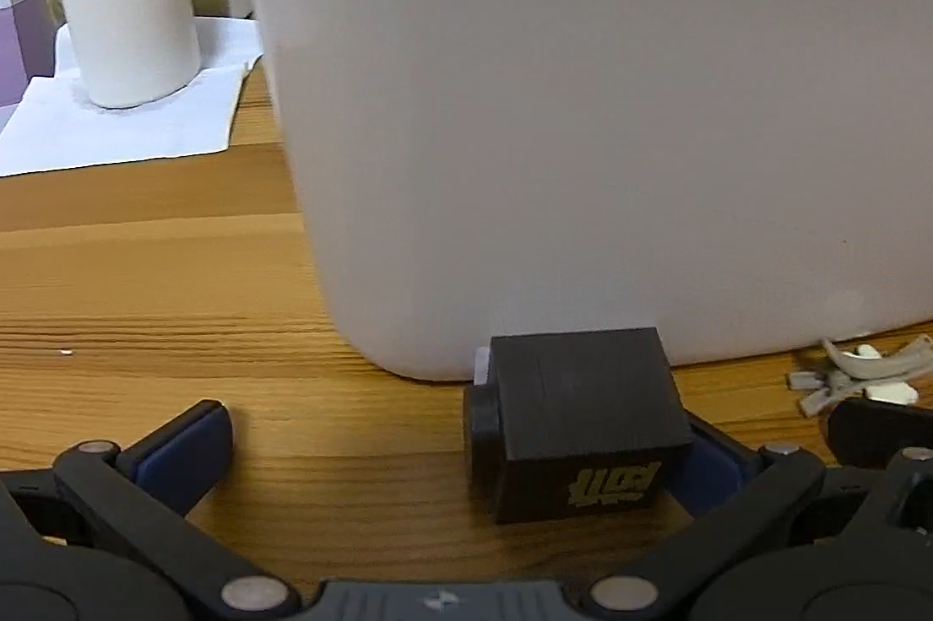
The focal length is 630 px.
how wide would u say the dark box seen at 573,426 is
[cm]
4.6 centimetres
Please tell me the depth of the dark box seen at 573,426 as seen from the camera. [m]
0.120 metres
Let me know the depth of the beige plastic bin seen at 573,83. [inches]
3.7 inches
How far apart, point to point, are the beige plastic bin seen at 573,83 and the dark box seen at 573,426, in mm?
66 millimetres
